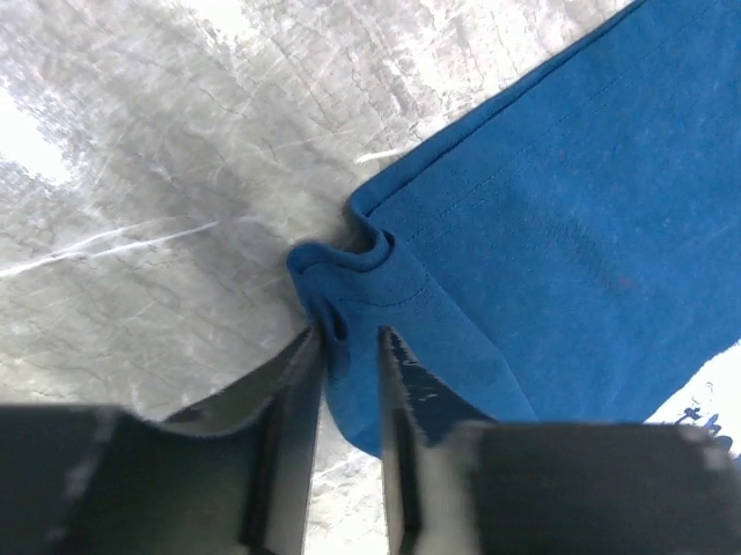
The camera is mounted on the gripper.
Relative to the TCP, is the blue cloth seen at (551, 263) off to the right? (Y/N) Y
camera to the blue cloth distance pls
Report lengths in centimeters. 20.5
